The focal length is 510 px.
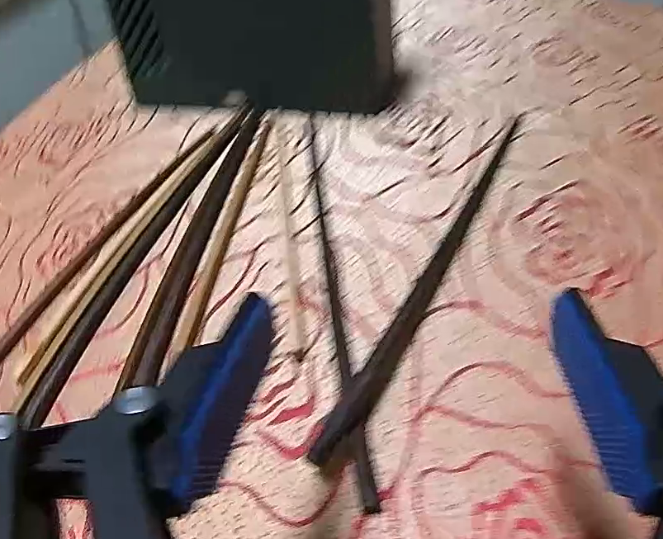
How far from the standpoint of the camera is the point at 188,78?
342 mm

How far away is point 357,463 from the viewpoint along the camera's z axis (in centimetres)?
16.4

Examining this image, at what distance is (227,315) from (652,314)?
18.2 centimetres

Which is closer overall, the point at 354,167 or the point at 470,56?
the point at 354,167

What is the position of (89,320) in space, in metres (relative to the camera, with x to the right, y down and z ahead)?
(-0.114, 0.028, 0.221)

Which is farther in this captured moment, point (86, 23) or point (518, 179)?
point (86, 23)

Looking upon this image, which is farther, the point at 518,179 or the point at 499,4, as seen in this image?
the point at 499,4

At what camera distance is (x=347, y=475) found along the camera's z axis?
16.4cm

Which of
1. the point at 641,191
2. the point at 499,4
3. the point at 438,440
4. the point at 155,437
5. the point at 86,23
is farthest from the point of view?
the point at 86,23

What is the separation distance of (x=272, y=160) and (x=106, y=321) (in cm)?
13.8

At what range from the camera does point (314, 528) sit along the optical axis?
0.152 meters

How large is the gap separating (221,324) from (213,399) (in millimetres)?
134

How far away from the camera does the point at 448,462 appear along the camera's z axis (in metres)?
0.162

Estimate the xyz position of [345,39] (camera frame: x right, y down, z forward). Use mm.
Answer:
(6, -137, 284)

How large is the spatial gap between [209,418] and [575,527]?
12.4 centimetres

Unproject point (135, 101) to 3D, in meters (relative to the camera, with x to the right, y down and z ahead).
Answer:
(-0.163, -0.127, 0.376)

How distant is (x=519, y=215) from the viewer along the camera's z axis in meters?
0.239

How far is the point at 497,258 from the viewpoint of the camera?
22.2 centimetres

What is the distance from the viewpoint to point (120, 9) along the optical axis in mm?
315

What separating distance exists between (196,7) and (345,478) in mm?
289

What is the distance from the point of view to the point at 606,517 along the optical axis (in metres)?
0.135

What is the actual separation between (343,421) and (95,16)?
1013 millimetres

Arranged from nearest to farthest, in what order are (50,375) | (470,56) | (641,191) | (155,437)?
(155,437) < (50,375) < (641,191) < (470,56)
